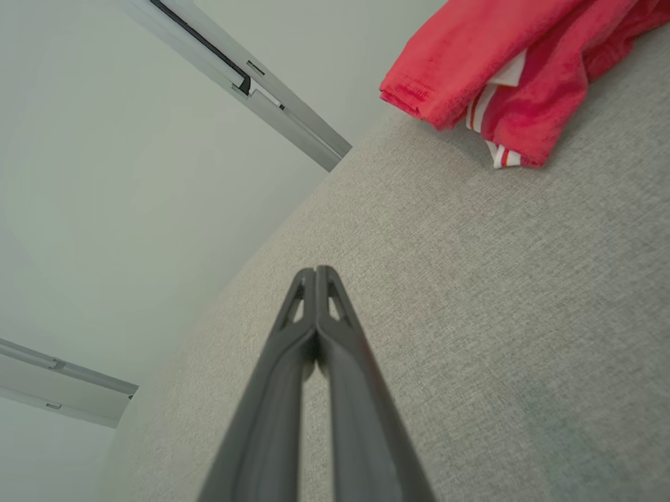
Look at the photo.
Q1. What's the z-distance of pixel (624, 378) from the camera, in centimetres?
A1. 13.1 cm

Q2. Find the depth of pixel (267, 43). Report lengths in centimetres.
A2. 59.2 cm

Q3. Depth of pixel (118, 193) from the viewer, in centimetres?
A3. 69.8 cm

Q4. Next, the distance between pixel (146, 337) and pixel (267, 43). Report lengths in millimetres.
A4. 839 mm

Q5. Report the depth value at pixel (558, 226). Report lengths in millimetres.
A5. 175 mm

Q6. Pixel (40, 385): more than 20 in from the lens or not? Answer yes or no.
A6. Yes

